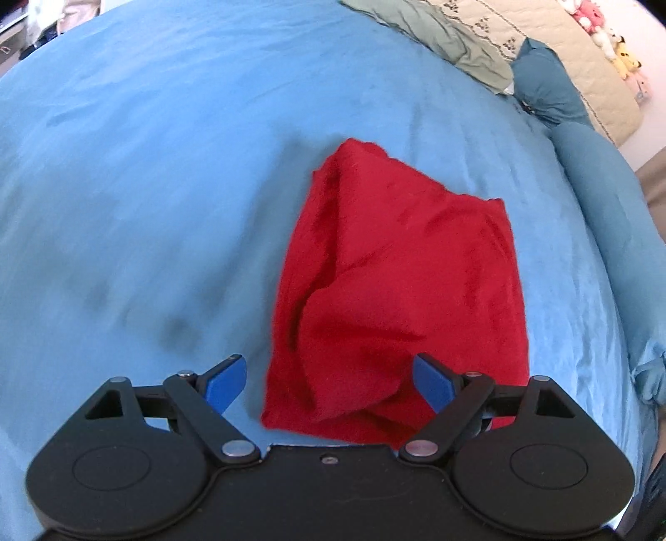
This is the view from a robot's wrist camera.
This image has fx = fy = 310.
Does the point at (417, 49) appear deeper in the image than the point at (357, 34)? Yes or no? Yes
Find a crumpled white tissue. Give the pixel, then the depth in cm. I don't see a crumpled white tissue.
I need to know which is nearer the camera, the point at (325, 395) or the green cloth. Between the point at (325, 395) and the green cloth, the lens is nearest to the point at (325, 395).
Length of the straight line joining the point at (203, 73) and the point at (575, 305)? The point at (203, 73) and the point at (575, 305) are 61.1 centimeters apart.
